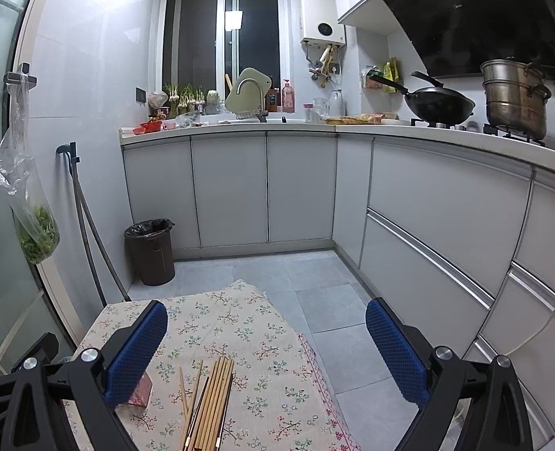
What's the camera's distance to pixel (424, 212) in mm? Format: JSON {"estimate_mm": 702}
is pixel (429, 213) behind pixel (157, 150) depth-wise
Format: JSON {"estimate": false}
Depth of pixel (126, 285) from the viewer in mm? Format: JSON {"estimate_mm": 1113}
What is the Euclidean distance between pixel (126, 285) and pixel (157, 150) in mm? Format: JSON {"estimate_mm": 747}
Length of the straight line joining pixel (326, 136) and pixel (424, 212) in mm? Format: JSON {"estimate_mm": 796}
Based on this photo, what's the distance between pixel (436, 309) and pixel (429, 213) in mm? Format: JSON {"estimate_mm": 308}
